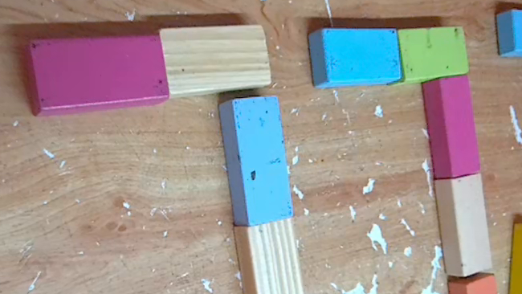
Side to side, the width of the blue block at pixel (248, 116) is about 3 centimetres.
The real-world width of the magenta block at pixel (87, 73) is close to 3 centimetres.
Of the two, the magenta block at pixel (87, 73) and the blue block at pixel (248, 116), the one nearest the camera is the magenta block.
